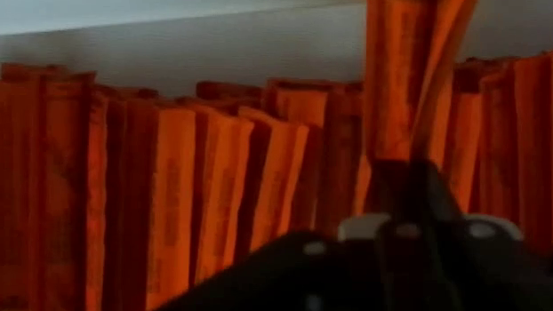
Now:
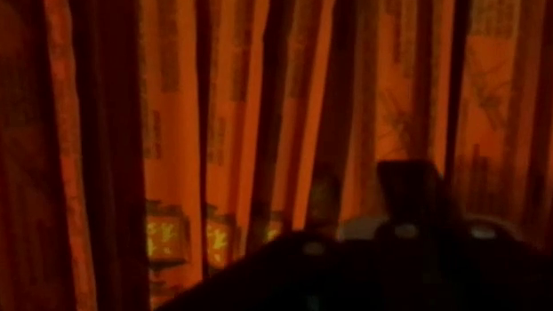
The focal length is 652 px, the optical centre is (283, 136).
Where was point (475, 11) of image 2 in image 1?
hidden
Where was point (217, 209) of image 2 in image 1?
out of view
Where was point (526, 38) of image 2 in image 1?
hidden
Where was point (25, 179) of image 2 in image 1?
[58, 303]
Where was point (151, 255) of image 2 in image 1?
out of view
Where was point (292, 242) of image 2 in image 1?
on the gripper
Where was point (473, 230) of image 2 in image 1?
on the gripper
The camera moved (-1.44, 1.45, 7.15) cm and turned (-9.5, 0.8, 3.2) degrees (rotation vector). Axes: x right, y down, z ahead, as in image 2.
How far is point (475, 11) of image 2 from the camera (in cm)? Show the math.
Same point in image 1: hidden, so can't triangulate
Estimated depth ≈ 16.2 cm
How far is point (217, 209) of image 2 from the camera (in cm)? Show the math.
Same point in image 1: out of view, so can't triangulate
Estimated depth ≈ 17.4 cm
